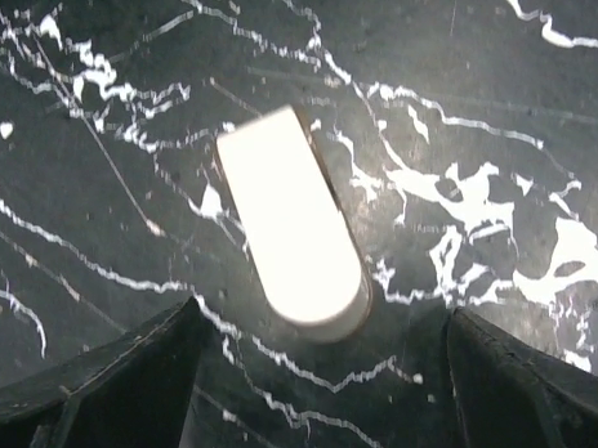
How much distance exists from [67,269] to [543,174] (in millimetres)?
152

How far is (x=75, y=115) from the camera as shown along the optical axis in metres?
0.171

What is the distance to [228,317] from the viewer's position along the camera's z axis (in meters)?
0.157

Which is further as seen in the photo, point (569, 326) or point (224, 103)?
point (224, 103)

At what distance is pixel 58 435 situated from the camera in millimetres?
73

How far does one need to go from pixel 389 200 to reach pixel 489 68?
5.1 centimetres

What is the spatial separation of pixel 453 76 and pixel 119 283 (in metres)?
0.123

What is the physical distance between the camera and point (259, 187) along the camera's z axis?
4.75 inches

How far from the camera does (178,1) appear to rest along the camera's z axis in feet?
0.561

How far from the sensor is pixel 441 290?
0.492 feet

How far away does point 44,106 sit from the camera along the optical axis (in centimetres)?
17.2

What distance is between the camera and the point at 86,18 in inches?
6.85

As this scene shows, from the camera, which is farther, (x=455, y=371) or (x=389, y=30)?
(x=389, y=30)

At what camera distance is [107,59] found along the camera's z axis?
171 mm

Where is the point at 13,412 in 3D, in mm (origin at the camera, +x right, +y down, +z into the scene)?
(-40, 26, 70)

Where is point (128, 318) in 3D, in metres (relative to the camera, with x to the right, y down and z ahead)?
(-0.054, 0.030, 0.160)

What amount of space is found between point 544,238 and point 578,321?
0.026 meters

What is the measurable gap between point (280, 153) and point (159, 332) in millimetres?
51

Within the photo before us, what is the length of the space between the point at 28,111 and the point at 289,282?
119 mm

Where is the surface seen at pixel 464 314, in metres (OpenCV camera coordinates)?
(0.045, 0.025, 0.133)
